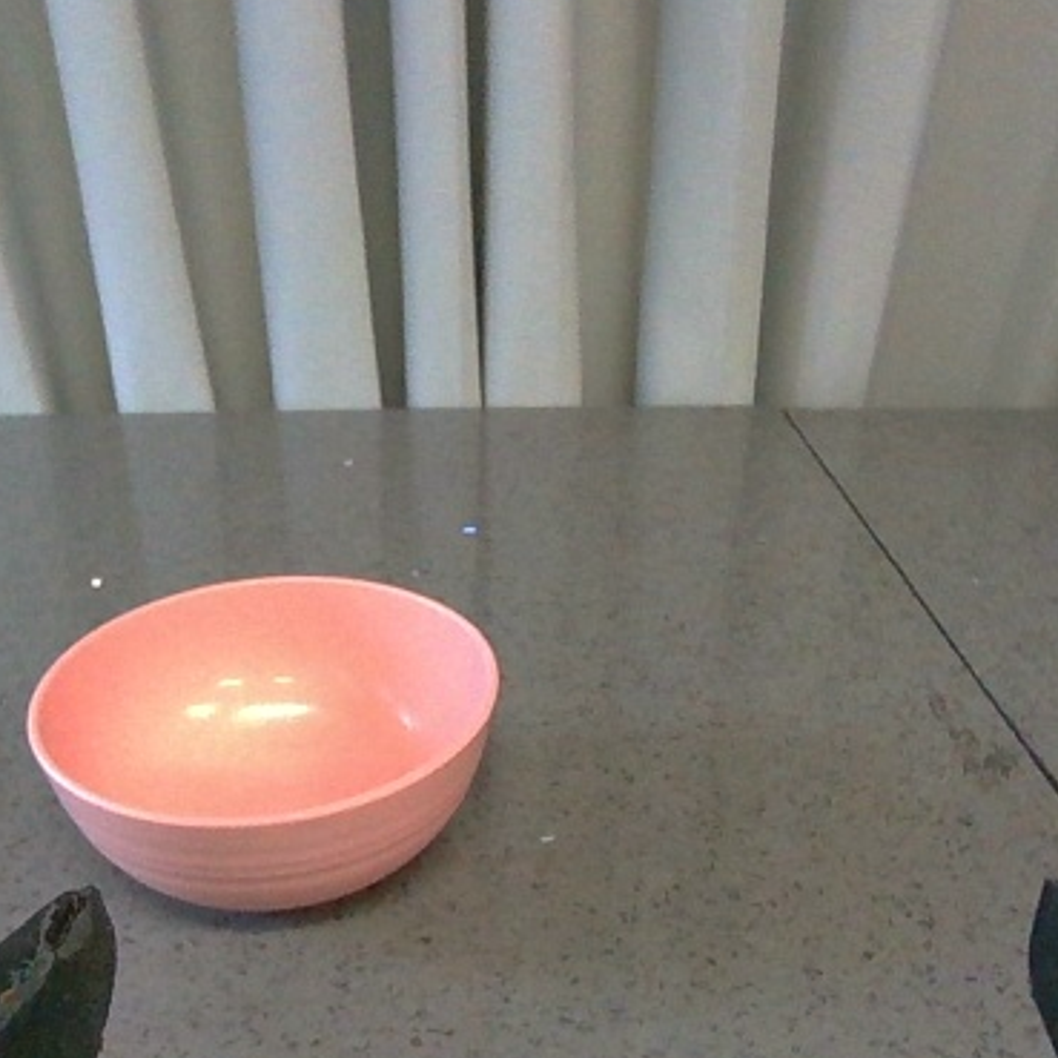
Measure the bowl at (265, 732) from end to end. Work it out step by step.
Physical size ≈ 12.2 cm
Endpoints: (30, 744), (485, 744)
Size in pixels = 485 − 30 = 455 px
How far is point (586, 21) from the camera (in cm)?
62.7
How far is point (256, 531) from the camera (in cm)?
56.2
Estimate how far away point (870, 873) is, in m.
0.339
